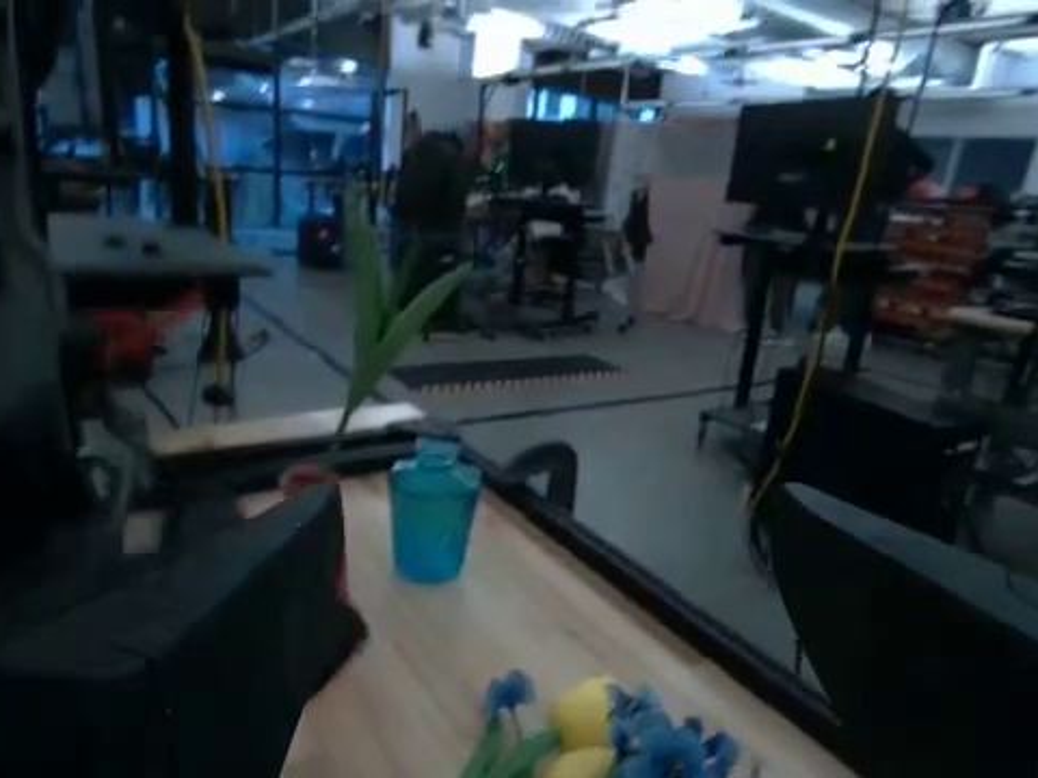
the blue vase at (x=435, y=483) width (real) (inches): 2.4
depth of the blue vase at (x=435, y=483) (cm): 50.4
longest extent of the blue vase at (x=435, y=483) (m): 0.105
